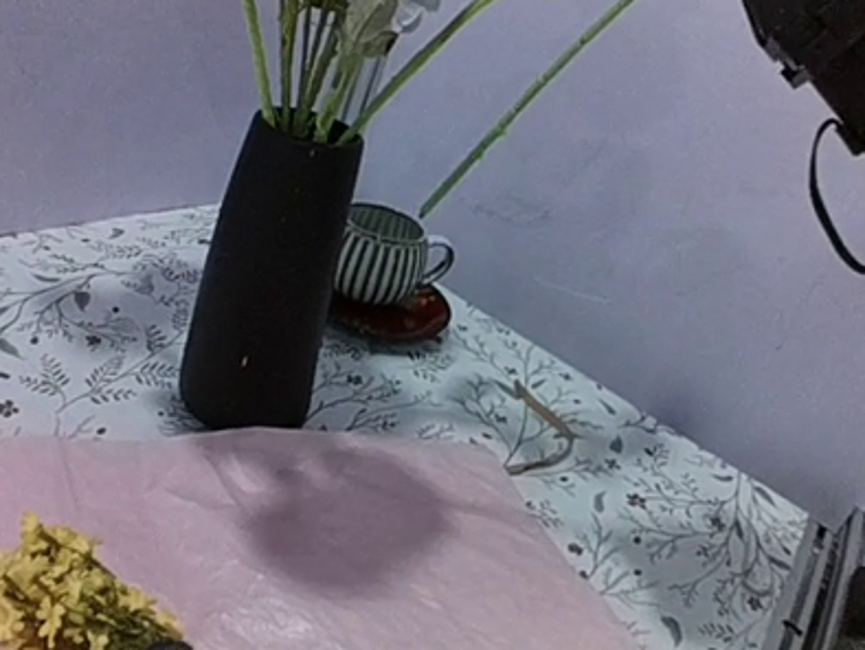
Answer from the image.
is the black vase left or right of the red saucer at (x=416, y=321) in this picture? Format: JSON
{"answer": "left"}

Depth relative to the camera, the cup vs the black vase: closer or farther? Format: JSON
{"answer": "farther"}

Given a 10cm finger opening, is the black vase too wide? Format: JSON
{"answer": false}

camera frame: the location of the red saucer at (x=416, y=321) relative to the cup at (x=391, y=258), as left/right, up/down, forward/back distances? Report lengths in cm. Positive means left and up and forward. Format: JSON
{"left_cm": -1.8, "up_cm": -5.8, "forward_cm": 3.3}

